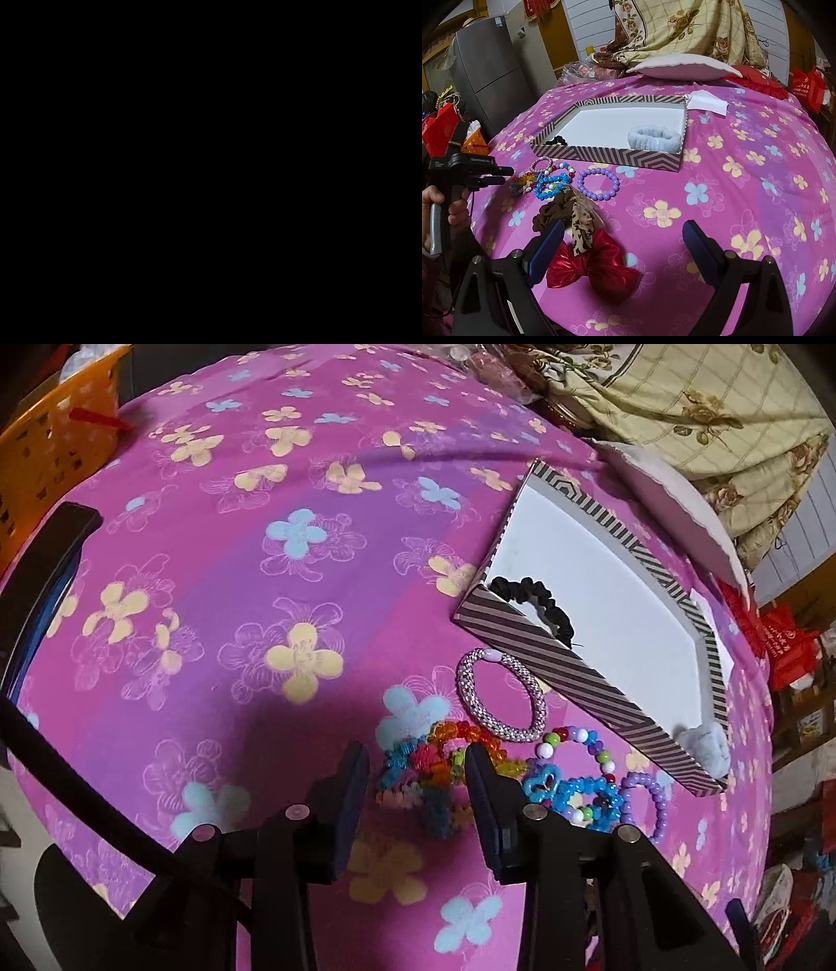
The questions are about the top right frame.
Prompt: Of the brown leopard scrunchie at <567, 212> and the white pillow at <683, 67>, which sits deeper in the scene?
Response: the white pillow

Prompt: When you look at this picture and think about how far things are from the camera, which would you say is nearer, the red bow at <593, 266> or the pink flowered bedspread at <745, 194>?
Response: the red bow

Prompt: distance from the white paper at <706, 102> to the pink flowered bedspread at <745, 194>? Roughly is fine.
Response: around 28cm

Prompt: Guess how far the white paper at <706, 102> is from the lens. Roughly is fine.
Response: around 34cm

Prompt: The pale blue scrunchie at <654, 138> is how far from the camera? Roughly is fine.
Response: around 23cm

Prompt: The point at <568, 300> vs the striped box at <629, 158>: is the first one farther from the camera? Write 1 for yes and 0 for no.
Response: 0

